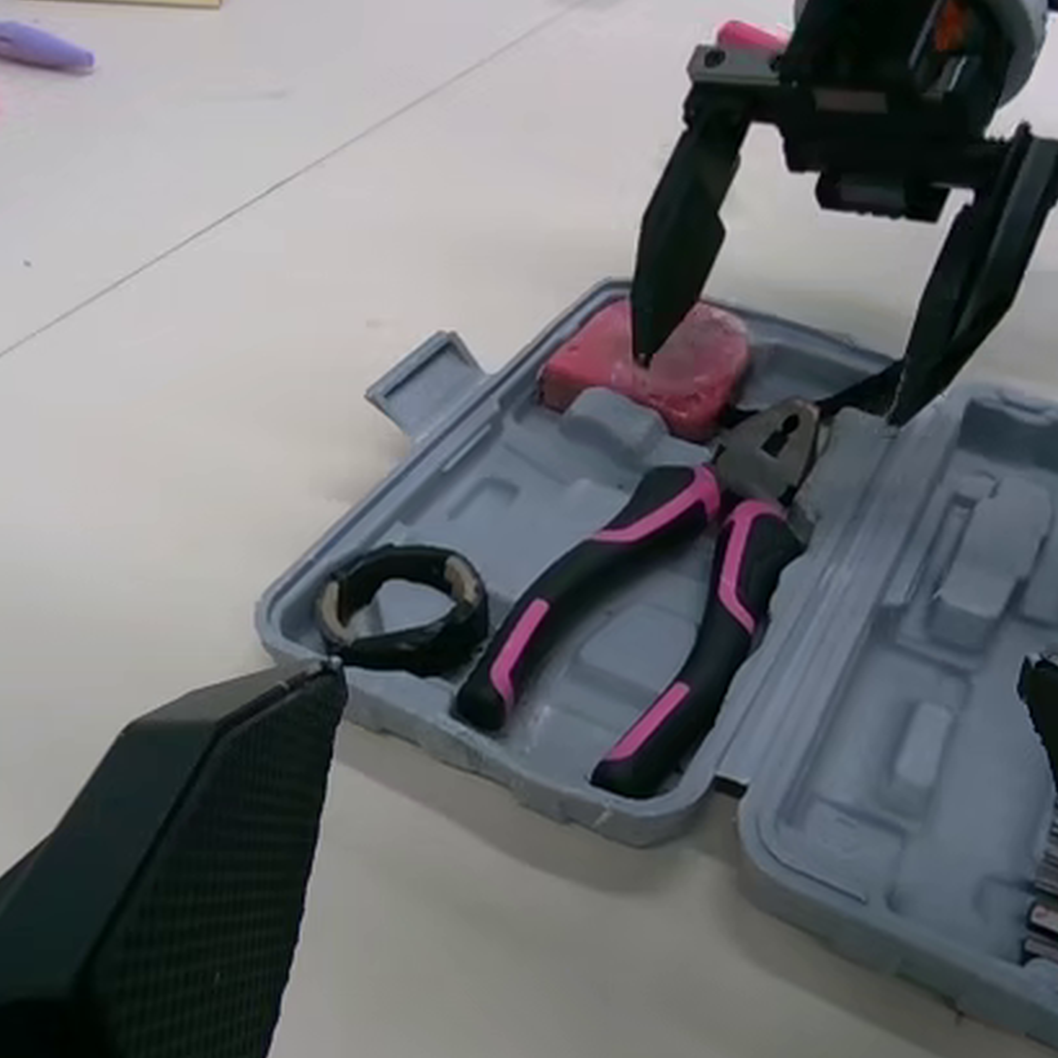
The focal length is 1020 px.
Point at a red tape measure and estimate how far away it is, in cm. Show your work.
Location: (692, 372)
Edge pixels: (565, 341), (739, 381)
Size in pixels = sqrt((739 - 565)**2 + (381 - 341)**2) = 179 px
True size ~ 5.9 cm
Depth = focal length * true size / size in pixels = 1020 * 5.9 / 179 = 33.6 cm
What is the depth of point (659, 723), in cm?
23.0
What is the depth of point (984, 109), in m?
0.250
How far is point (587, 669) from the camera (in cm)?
25.7
